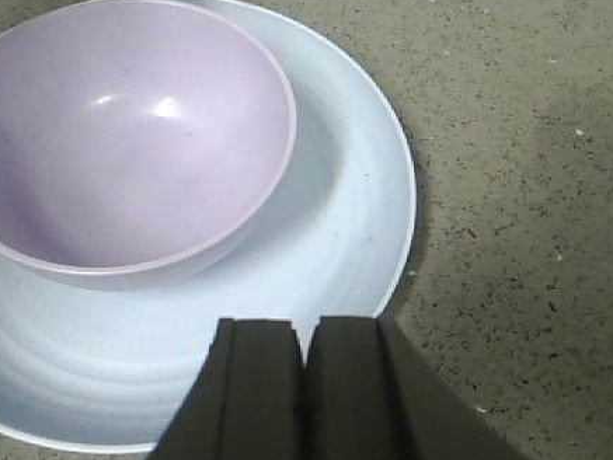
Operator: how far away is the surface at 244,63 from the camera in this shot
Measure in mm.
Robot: 294 mm
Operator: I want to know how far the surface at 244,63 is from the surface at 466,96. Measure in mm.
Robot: 127 mm
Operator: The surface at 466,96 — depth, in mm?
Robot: 359 mm
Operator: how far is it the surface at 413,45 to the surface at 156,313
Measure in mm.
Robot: 203 mm
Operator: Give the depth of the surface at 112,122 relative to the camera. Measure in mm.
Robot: 317 mm
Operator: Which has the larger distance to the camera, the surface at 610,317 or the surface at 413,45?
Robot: The surface at 413,45
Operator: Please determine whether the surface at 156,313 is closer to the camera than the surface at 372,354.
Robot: Nope
